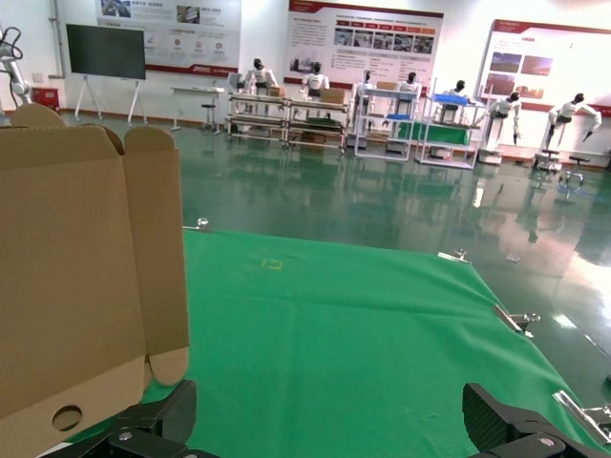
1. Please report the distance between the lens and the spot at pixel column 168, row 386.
41 cm.
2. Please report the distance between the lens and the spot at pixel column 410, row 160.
568 cm.
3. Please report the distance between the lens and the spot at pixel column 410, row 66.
573 cm.
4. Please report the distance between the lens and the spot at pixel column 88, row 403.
36 cm.
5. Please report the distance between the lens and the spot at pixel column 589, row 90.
554 cm.
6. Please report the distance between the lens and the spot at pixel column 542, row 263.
304 cm.
